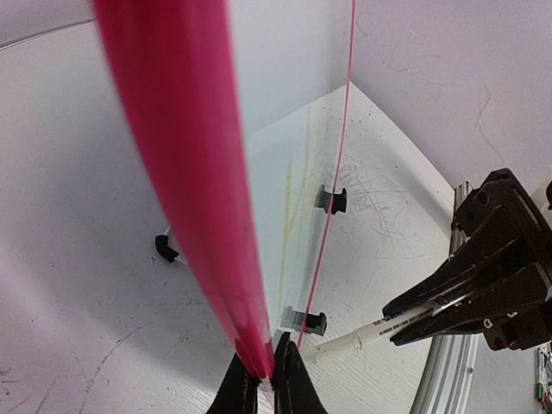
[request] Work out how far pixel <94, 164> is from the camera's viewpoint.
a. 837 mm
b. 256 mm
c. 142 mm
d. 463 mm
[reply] b.
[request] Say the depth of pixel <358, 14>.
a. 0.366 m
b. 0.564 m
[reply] b.
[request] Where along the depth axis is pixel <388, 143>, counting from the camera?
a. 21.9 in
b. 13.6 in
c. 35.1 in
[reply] a.
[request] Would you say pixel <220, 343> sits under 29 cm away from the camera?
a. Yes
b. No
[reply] a.
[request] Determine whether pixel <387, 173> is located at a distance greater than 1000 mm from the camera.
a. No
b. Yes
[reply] a.
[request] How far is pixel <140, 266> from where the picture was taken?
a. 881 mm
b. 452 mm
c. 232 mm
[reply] c.
